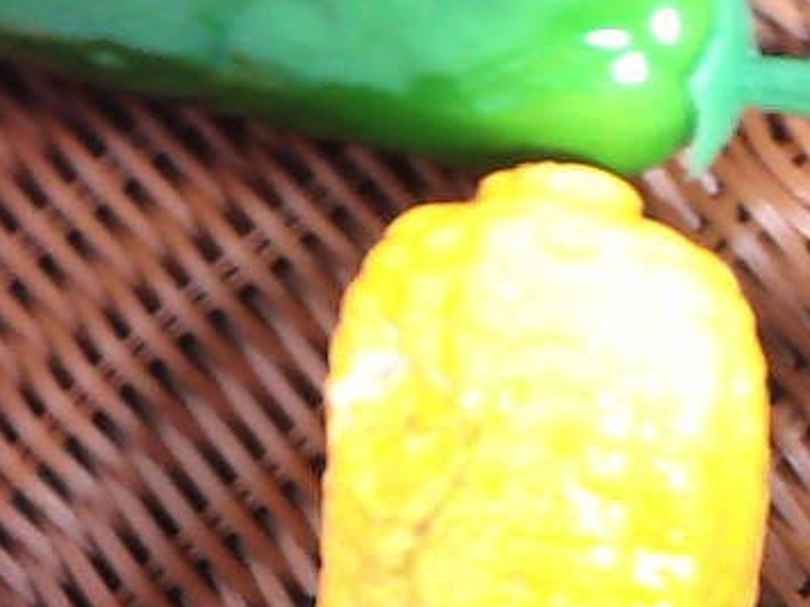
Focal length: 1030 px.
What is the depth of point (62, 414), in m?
0.145
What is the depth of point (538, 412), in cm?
8.6
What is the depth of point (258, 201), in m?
0.144
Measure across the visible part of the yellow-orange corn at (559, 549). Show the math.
Physical span ~ 4.1 cm
Opposite edges: (320, 534), (761, 563)
Span in pixels = sqrt((761 - 320)**2 + (563 - 534)**2) = 442 px
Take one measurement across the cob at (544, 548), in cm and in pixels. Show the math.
Physical span ~ 4.1 cm
Opposite edges: (321, 534), (761, 563)
Span in pixels = sqrt((761 - 321)**2 + (563 - 534)**2) = 441 px
